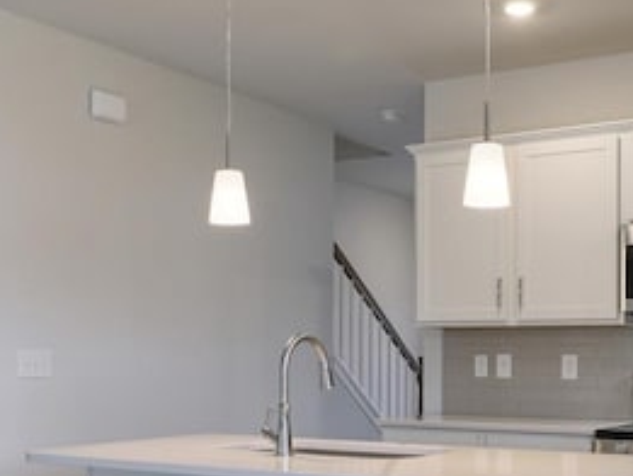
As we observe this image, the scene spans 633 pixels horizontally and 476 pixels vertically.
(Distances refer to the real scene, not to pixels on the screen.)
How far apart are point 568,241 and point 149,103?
2276 millimetres

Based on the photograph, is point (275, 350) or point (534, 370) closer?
point (534, 370)

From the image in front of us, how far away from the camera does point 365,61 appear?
16.8 feet

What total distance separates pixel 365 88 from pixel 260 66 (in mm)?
636

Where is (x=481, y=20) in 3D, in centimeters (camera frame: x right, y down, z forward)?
(74, -96, 440)

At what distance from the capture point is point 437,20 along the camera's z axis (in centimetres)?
444

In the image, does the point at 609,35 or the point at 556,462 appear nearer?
the point at 556,462

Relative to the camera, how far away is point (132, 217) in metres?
5.14

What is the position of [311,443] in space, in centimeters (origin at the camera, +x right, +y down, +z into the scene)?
(-2, 71, 338)

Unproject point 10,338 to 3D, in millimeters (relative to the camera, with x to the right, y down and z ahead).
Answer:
(-1342, 459, 4527)

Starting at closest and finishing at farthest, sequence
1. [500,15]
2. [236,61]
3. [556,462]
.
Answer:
[556,462] → [500,15] → [236,61]

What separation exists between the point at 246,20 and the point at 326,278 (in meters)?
2.26

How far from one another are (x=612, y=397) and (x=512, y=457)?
83.4 inches

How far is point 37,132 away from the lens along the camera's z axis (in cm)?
473

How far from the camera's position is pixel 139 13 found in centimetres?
458

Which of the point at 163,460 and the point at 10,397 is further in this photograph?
the point at 10,397

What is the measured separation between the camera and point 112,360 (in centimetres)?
498

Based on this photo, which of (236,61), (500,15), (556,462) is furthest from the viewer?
(236,61)

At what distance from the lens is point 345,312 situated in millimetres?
6998

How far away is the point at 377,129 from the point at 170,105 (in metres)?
1.69

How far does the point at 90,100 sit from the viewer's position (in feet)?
16.3

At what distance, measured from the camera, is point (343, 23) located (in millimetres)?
4552

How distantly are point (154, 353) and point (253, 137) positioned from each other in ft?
4.90
